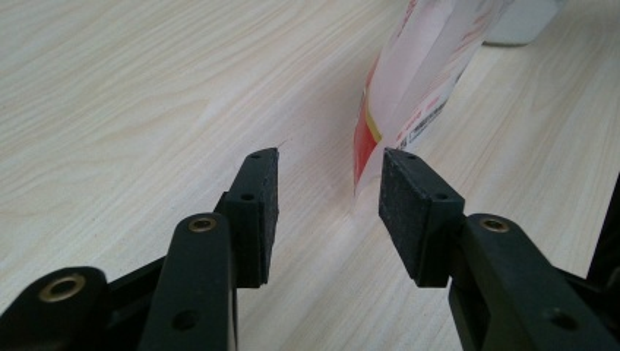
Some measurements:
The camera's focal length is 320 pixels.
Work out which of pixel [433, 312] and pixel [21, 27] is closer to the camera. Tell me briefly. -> Checking pixel [433, 312] against pixel [21, 27], the one with less depth is pixel [433, 312].
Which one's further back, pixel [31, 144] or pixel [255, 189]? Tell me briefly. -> When pixel [31, 144] and pixel [255, 189] are compared by camera distance, the farther is pixel [31, 144].
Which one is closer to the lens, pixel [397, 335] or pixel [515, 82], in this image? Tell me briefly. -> Weighing pixel [397, 335] against pixel [515, 82] for camera distance, the nearer is pixel [397, 335].
